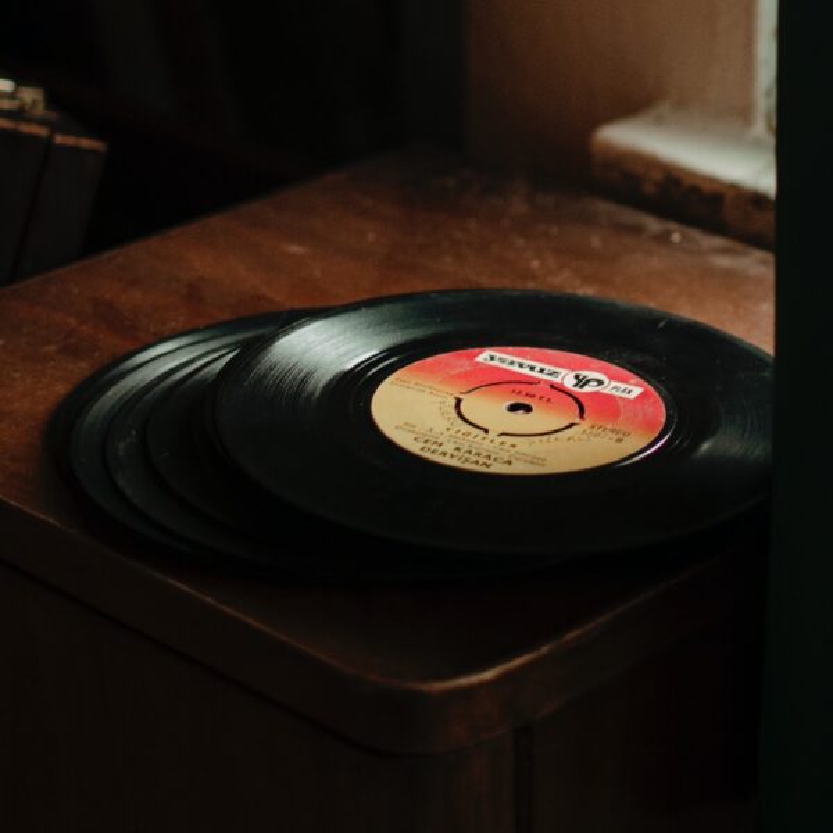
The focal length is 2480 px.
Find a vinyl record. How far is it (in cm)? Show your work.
Location: (500, 424)
Edge pixels: (208, 411), (767, 432)
Apparent size = sqrt((767 - 208)^2 + (432 - 411)^2) = 559 px
Physical size: about 16.3 cm
Depth = focal length * physical size / apparent size = 2480 * 16.3 / 559 = 72.3 cm
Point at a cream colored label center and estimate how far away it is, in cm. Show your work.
Location: (518, 411)
Edge pixels: (371, 406), (665, 417)
Apparent size = sqrt((665 - 371)^2 + (417 - 406)^2) = 294 px
Physical size: about 8.8 cm
Depth = focal length * physical size / apparent size = 2480 * 8.8 / 294 = 74.2 cm
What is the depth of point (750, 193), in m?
0.97
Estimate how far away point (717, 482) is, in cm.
69.4
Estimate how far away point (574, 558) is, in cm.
66.8
